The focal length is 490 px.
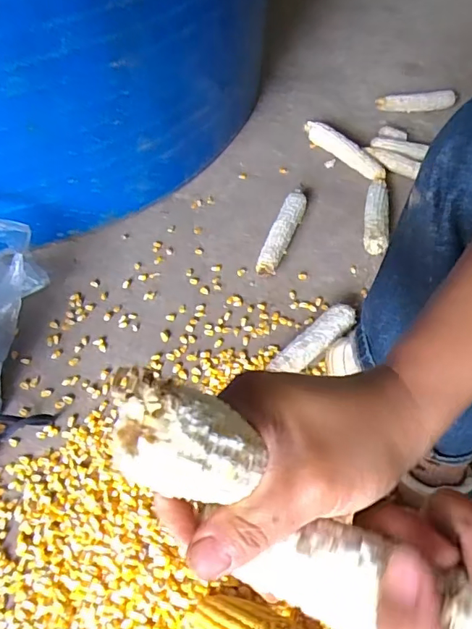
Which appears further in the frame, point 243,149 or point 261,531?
point 243,149

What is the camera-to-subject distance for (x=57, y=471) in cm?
61.9

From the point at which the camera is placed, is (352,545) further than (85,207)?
No

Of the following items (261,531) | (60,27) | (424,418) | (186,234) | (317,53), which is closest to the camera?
(261,531)

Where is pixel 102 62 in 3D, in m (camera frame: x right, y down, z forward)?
(-0.169, -0.319, 0.624)

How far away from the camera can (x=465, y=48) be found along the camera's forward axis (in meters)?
1.202

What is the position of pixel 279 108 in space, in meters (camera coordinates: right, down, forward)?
(0.092, -0.433, 1.036)

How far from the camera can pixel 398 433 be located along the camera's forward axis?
0.201 m

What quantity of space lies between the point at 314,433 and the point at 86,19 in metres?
0.583

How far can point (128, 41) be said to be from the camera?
2.065 feet

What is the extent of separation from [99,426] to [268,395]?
0.495 metres

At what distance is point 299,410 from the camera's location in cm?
20.0

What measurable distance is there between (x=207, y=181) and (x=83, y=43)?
13.41 inches

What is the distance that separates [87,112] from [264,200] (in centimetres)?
34.0

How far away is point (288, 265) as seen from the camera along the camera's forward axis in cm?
80.2

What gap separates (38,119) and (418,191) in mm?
496

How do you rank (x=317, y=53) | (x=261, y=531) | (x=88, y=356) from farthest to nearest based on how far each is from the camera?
(x=317, y=53), (x=88, y=356), (x=261, y=531)

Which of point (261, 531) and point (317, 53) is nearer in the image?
point (261, 531)

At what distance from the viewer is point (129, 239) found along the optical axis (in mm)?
814

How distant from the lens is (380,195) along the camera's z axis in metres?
0.860

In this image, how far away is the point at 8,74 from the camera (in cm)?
57.3

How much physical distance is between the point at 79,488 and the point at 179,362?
0.672 ft

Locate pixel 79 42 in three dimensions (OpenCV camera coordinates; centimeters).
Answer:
(-18.7, -32.5, 58.8)
